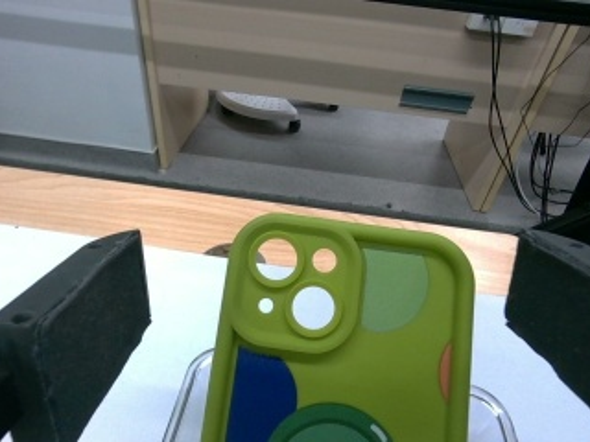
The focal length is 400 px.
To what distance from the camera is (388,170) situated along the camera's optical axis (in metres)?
1.64

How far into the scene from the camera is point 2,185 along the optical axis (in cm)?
33.9

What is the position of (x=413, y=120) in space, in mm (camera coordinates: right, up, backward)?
(614, 519, -2069)

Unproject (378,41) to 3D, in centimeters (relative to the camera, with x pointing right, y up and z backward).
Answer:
(24.0, 51.4, -114.2)

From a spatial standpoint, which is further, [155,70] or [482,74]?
[155,70]

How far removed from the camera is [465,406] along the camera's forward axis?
116 millimetres

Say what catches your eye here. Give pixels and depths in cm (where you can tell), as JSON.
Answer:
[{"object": "clear plastic stand", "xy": [196, 387]}, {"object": "lime-green phone case", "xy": [343, 350], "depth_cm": 12.1}]

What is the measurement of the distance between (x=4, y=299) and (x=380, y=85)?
1.18 m

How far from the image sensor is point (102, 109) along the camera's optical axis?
4.425 feet

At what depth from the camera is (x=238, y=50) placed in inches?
47.65

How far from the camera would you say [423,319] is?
123 mm

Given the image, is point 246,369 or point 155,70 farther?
point 155,70

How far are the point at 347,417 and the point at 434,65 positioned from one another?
4.033ft

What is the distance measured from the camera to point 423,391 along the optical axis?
0.12m

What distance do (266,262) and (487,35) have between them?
44.39 inches

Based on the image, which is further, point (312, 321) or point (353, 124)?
point (353, 124)

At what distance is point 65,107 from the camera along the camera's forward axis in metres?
1.35
